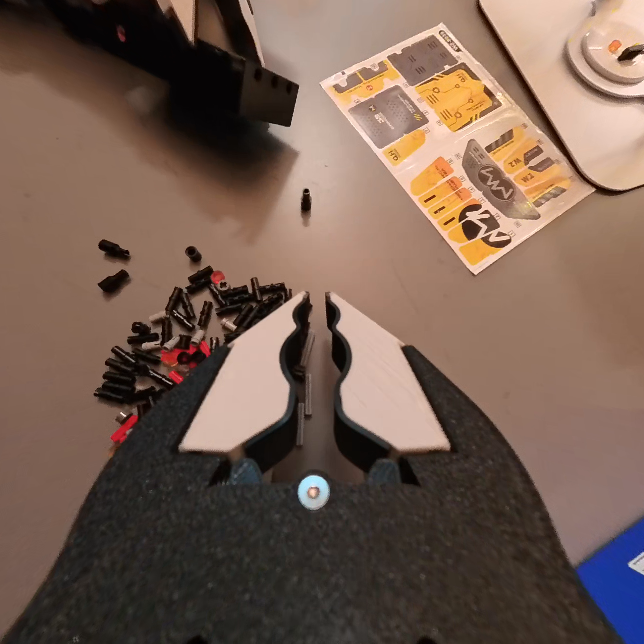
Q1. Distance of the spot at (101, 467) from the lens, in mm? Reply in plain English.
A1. Looking through the camera, the spot at (101, 467) is about 150 mm away.

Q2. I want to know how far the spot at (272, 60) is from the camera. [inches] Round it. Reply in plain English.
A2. The estimated depth of the spot at (272, 60) from the camera is 8 in.

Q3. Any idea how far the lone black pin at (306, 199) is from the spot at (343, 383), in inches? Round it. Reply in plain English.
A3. Straight-line distance, the lone black pin at (306, 199) to the spot at (343, 383): 6 in.

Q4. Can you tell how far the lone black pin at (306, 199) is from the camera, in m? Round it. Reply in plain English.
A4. The camera sees the lone black pin at (306, 199) at a depth of 0.18 m.

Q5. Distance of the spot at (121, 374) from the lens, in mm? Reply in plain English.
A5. In this image, the depth of the spot at (121, 374) is roughly 157 mm.

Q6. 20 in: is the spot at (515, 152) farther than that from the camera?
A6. Nope.

